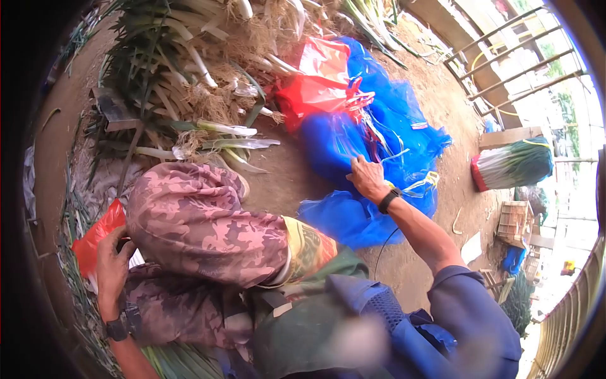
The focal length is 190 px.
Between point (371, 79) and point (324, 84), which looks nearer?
point (324, 84)

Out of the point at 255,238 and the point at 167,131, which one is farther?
the point at 167,131

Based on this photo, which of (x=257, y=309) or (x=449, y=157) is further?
(x=449, y=157)

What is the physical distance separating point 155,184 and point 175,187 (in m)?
0.03

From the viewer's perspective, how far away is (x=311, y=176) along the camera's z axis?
2.418 feet

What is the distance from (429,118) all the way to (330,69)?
0.65m

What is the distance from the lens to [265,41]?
442mm

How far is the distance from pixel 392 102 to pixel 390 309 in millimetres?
790

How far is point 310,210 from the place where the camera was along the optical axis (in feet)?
2.29

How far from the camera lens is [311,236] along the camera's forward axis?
384 mm

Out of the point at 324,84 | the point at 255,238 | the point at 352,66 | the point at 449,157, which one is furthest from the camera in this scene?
the point at 449,157

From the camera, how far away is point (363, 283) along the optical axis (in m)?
0.28

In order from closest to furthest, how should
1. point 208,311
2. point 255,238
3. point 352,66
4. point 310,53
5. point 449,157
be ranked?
point 255,238, point 208,311, point 310,53, point 352,66, point 449,157

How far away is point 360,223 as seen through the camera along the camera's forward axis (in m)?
0.63

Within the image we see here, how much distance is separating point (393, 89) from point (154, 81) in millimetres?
987

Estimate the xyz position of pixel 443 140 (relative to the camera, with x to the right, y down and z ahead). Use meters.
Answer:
(0.655, -0.269, 0.825)

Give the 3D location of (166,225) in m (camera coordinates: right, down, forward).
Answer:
(-0.179, 0.039, 0.179)

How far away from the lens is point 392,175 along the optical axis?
659 millimetres

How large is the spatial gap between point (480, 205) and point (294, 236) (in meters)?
1.53

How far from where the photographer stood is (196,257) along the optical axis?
0.21 metres

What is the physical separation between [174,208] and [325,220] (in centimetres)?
51.3

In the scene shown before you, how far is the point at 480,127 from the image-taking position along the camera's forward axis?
1074mm

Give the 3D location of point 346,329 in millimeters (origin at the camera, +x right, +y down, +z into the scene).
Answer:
(42, 191, 219)
